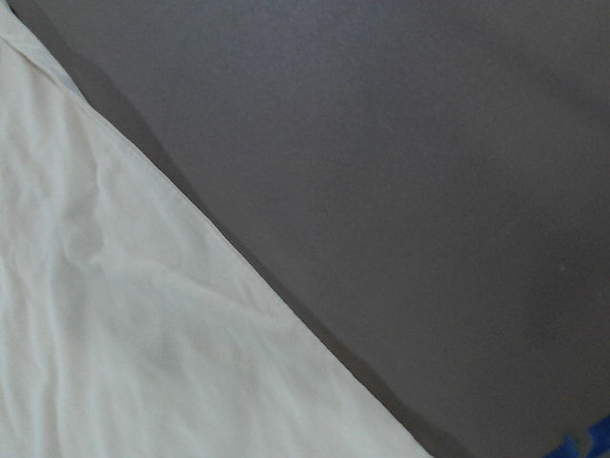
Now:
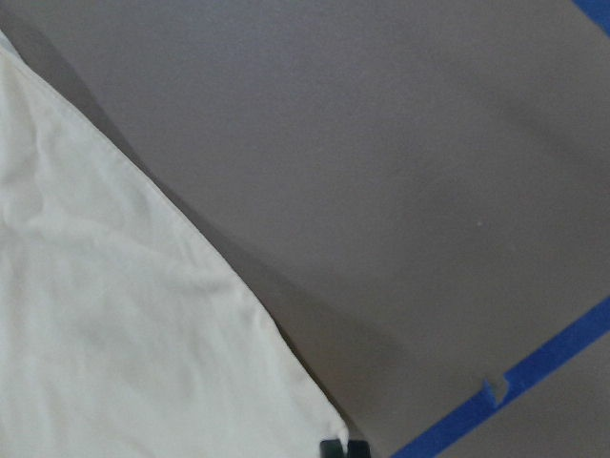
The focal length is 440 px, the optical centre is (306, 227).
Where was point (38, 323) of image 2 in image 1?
[97, 360]
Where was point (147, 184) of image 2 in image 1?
[206, 224]
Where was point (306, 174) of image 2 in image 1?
[370, 217]
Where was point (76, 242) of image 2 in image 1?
[135, 280]
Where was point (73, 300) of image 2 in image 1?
[132, 337]
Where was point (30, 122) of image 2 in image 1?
[91, 159]
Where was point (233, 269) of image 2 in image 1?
[293, 313]
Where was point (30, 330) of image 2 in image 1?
[90, 366]
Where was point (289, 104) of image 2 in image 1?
[353, 145]
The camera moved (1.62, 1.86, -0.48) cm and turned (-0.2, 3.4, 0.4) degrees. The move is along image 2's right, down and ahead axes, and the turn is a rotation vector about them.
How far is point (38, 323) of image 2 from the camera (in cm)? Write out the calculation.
Same point in image 1: (97, 360)
Lens distortion: small
Corrected for the turn = (97, 360) rotated by (0.2, -3.4, -0.4) degrees = (65, 364)
Parallax in y = 364 - 323 = 41 px
Pixels from centre = 364 - 227 = 137 px
Depth = (focal length * move down - pixels from centre * move ahead) / parallax = (440 * 1.86 - 137 * (-0.48)) / 41 = (818.4 - (-65.76)) / 41 = 884.16 / 41 = 21.6 cm
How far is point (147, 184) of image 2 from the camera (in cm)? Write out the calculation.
Same point in image 1: (206, 224)
Lens distortion: small
Corrected for the turn = (206, 224) rotated by (0.2, -3.4, -0.4) degrees = (178, 223)
Parallax in y = 223 - 184 = 39 px
Pixels from centre = 223 - 227 = -4 px
Depth = (focal length * move down - pixels from centre * move ahead) / parallax = (440 * 1.86 - (-4) * (-0.48)) / 39 = (818.4 - 1.92) / 39 = 816.48 / 39 = 20.9 cm
